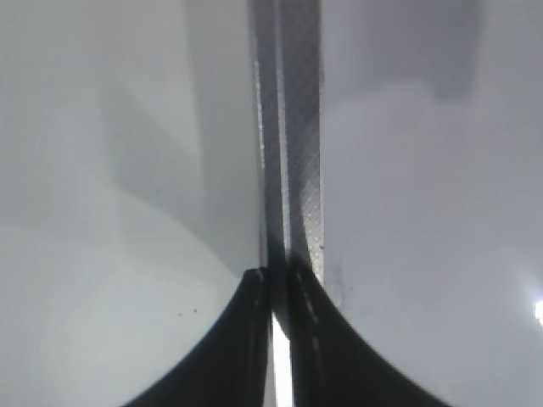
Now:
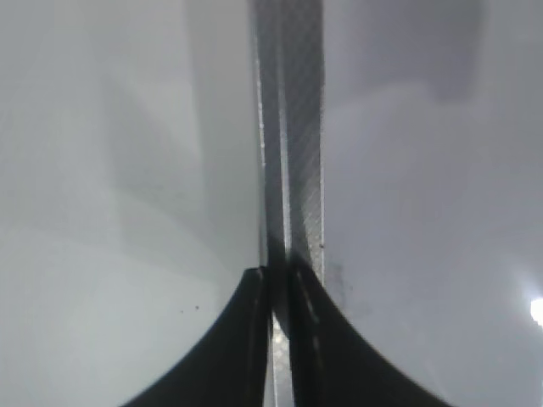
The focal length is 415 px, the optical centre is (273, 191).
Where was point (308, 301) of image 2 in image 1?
on the gripper
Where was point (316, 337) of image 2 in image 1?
on the gripper
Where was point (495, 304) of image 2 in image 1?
[494, 305]
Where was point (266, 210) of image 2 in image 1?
[266, 211]
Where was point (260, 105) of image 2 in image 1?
[260, 107]
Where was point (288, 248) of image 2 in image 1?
[287, 249]
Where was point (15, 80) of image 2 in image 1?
[17, 83]
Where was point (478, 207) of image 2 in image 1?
[477, 208]
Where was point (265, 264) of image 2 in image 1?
[265, 265]
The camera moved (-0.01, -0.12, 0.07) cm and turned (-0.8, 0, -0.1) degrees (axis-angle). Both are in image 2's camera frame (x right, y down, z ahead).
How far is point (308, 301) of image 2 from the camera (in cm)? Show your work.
In image 1: it moves with the camera, so can't triangulate
Estimated depth ≈ 9.6 cm
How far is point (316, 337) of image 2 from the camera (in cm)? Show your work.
In image 1: it moves with the camera, so can't triangulate
Estimated depth ≈ 8.2 cm
